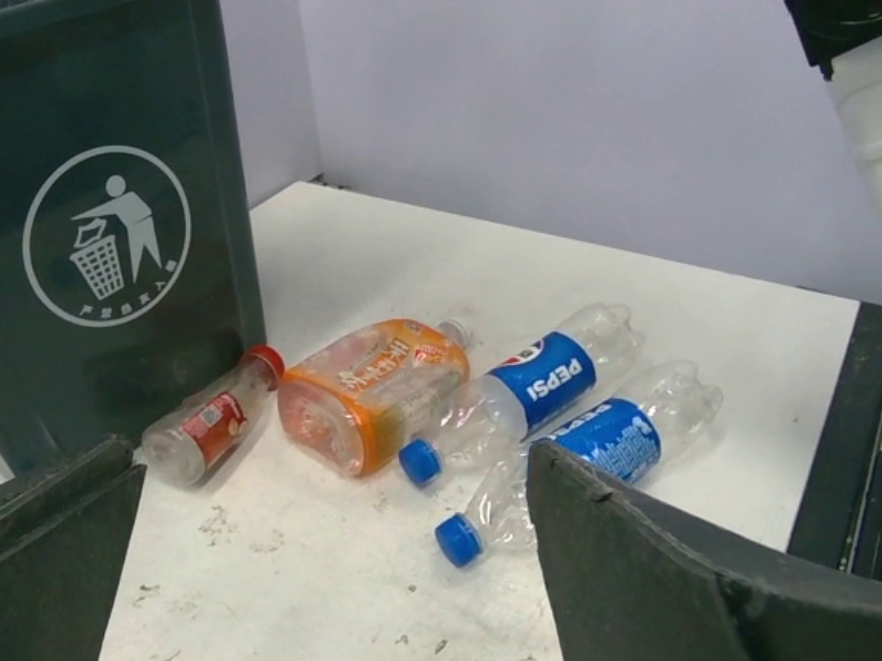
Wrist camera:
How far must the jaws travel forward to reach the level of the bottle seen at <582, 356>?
26.6 centimetres
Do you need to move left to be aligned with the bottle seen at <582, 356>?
No
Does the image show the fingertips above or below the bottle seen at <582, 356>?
Below
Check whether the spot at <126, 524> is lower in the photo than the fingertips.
Yes
